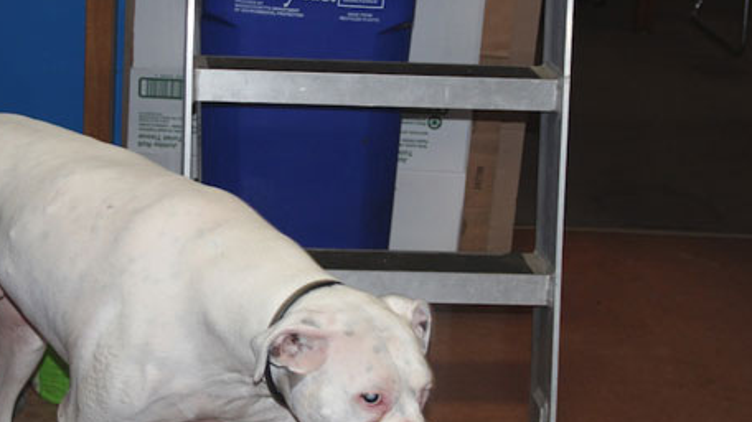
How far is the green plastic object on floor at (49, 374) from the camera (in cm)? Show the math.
Opposite edges: (61, 360), (41, 399)
Physical span ≈ 8.8 cm
Span in the image = sqrt((61 - 41)^2 + (399 - 360)^2) = 44 px
Focal length ≈ 1260 px
Distance = focal length * physical span / span in the image = 1260 * 8.8 / 44 = 252.0 cm
